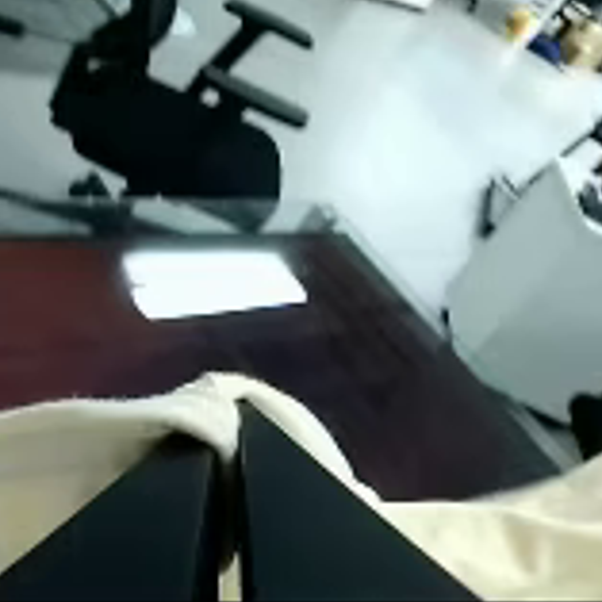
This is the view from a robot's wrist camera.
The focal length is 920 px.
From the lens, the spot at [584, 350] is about 8.9 feet away.
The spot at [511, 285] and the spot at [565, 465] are 4.9 feet apart.
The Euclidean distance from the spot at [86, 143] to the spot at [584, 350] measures 5.1 feet.
